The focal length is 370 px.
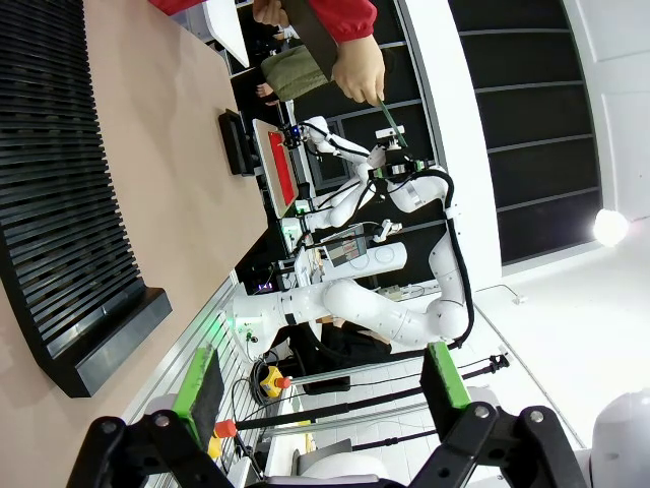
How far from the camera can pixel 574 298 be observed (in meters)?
4.03

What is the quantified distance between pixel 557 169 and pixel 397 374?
3945mm

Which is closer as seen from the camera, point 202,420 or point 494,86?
point 202,420

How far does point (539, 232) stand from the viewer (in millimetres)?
5102

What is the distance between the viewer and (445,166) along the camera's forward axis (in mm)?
4679

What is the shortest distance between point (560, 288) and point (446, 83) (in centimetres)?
319.4

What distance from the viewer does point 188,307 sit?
539mm

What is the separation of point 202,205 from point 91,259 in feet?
1.29

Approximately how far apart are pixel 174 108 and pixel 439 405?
2.212ft

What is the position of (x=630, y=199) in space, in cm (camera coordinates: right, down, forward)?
(466.2, -76.1, 418.8)

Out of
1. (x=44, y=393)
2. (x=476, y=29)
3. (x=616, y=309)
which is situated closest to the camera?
(x=44, y=393)

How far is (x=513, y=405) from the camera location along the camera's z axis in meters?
2.85

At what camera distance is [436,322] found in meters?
1.03

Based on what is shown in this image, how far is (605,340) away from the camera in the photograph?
10.185ft

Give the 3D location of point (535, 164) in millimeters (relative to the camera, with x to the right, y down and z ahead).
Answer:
(3157, -1276, 4780)

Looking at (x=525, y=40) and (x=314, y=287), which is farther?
(x=525, y=40)

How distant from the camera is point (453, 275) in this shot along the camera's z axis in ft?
3.36

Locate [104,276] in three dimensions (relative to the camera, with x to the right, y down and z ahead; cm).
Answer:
(-21.7, 2.6, 31.7)

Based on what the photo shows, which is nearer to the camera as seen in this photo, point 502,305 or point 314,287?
point 314,287

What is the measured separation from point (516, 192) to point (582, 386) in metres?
3.11

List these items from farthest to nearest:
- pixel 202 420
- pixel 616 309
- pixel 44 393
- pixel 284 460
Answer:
pixel 616 309 → pixel 284 460 → pixel 44 393 → pixel 202 420

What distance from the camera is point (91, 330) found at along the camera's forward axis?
0.911 feet

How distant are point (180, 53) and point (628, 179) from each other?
6.00 meters
